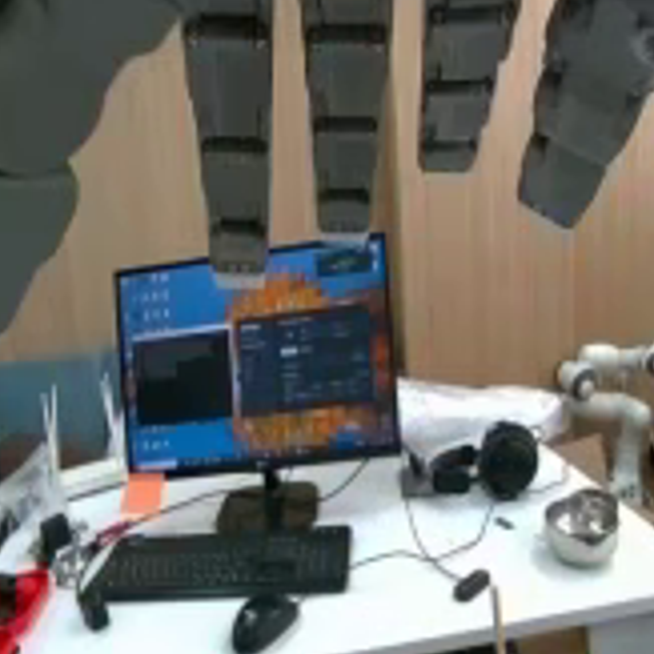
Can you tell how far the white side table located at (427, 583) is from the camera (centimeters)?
I'd say 83.6 centimeters.
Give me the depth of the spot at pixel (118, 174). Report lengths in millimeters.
2616 millimeters from the camera.
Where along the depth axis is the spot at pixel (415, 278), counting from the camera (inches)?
Somewhere near 104.2 inches.
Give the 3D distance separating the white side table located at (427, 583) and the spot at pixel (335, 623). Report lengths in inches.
Approximately 6.2 inches.
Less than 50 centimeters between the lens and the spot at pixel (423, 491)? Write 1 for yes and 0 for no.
0
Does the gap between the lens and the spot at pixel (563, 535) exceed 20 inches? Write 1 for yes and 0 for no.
1
